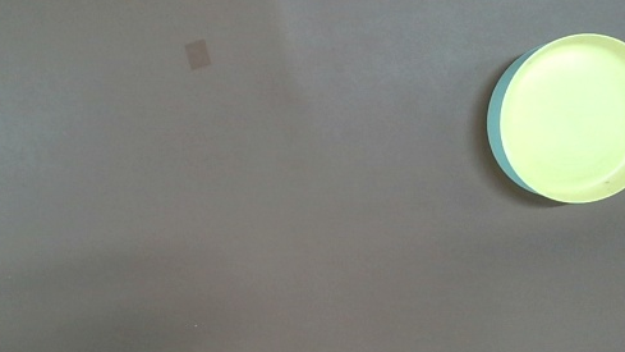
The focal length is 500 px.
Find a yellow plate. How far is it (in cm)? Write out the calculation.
Pixel: (580, 117)
Opposite edges: (577, 35), (577, 201)
Size in the image = 201 − 35 = 166 px
True size ≈ 18.5 cm
Distance = focal length × true size ÷ size in the image = 500 × 18.5 ÷ 166 = 55.7 cm
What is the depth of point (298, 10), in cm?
55.7
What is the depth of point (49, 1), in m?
0.552
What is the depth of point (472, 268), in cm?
59.2
